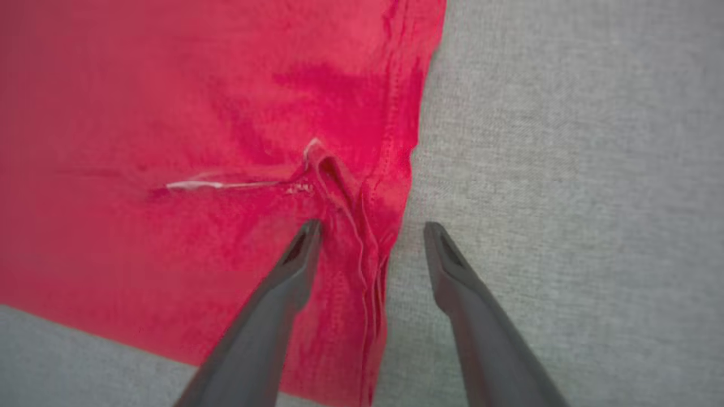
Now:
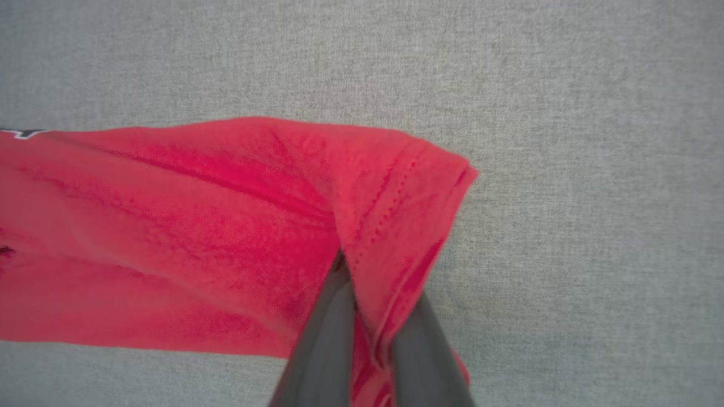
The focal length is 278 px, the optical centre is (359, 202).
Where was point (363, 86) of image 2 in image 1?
[555, 67]
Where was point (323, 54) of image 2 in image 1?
[510, 30]
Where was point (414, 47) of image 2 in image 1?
[612, 39]
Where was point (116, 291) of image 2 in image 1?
[195, 260]
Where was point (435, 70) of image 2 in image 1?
[636, 64]
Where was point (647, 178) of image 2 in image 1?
out of view
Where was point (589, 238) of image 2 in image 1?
out of view
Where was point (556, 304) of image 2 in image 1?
out of view
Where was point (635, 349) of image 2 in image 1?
out of view
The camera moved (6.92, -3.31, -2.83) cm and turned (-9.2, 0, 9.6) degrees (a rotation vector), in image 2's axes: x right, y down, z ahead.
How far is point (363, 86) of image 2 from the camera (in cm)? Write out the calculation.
Match in image 1: (555, 67)
Lens distortion: small
With the camera's turn undone = (555, 67) rotated by (9.2, 0, -9.6) degrees = (545, -29)
Parallax in x = 545 - 363 = 182 px
Pixels from centre = 545 - 359 = 186 px
Depth = (focal length · move right - pixels from centre · move ahead) / parallax = (278 · 6.92 - 186 · (-2.83)) / 182 = (1923.76 - (-526.38)) / 182 = 2450.14 / 182 = 13.5 cm
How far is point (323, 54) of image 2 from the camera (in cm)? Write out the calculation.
Match in image 1: (510, 30)
Lens distortion: small
With the camera's turn undone = (510, 30) rotated by (9.2, 0, -9.6) degrees = (491, -67)
Parallax in x = 491 - 323 = 168 px
Pixels from centre = 491 - 359 = 132 px
Depth = (focal length · move right - pixels from centre · move ahead) / parallax = (278 · 6.92 - 132 · (-2.83)) / 168 = (1923.76 - (-373.56)) / 168 = 2297.32 / 168 = 13.7 cm
